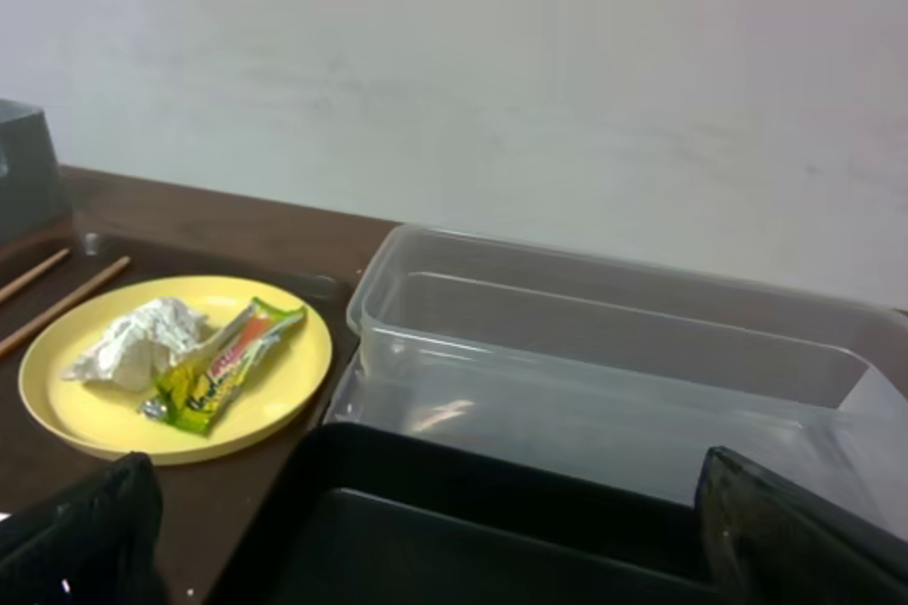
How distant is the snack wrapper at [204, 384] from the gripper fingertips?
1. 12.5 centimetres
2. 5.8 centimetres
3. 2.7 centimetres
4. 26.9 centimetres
4
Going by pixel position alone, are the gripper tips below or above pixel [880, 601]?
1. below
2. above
2
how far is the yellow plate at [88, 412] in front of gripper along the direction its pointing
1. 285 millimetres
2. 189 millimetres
2
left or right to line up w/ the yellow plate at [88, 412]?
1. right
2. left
2
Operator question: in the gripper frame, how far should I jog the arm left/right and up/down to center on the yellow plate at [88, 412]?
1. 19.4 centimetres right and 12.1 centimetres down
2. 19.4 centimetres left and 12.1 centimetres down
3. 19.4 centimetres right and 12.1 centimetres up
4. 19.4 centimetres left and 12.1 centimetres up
2
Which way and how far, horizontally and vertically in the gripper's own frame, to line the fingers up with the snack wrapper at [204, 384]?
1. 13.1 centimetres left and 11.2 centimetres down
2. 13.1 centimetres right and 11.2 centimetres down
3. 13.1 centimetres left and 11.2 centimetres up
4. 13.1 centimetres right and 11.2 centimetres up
1
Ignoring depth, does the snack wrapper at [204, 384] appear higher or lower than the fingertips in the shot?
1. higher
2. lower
1
